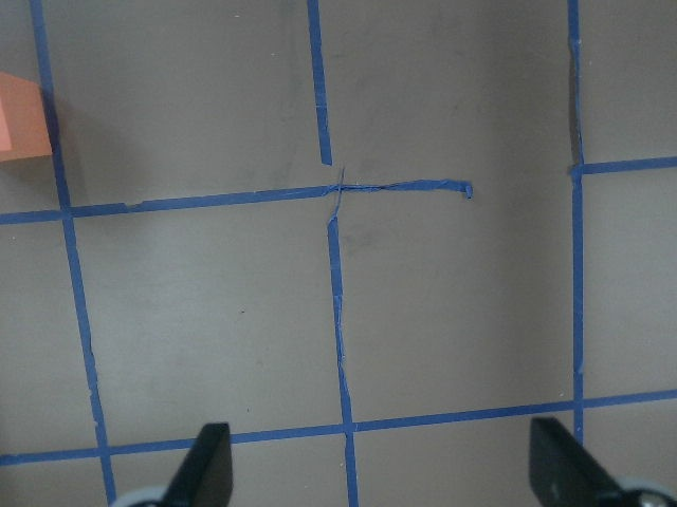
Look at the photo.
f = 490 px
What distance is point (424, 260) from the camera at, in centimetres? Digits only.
47.3

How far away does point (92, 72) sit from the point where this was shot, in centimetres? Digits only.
43.5

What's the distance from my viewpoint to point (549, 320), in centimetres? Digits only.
48.7

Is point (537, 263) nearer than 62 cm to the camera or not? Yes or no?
yes

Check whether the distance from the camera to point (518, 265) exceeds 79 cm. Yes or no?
no

